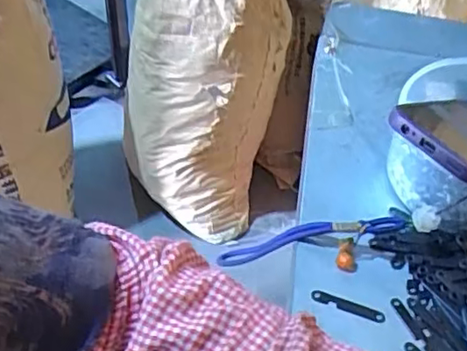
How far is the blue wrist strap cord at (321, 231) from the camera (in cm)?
46.2
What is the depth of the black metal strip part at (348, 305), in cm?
42.9
